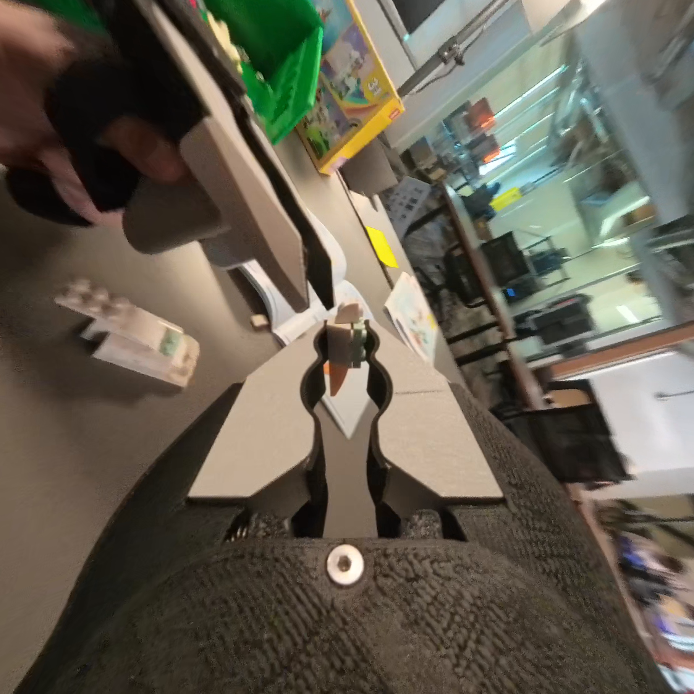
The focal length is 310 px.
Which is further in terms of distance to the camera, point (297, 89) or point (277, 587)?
point (297, 89)

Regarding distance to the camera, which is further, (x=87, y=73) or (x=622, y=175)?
(x=622, y=175)

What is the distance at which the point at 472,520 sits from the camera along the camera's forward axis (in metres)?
0.059

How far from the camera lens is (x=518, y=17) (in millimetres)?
3837

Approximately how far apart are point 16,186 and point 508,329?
2.374 meters

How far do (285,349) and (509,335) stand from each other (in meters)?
2.312

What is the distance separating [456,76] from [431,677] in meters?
5.856

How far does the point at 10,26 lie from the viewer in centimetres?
10.9

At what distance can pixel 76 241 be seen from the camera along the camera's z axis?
6.87 inches

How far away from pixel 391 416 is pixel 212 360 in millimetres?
168

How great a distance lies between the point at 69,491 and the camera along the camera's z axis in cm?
13.5

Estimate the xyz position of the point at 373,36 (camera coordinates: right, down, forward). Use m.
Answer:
(0.299, -3.471, 3.484)

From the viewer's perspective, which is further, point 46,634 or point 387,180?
point 387,180

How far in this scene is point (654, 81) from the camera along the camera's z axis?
3382 millimetres

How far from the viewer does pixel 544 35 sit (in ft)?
12.845

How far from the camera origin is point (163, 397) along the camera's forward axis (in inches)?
7.08

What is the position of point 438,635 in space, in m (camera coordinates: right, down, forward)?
(0.013, 0.040, 0.042)

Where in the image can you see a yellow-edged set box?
(350, 87)
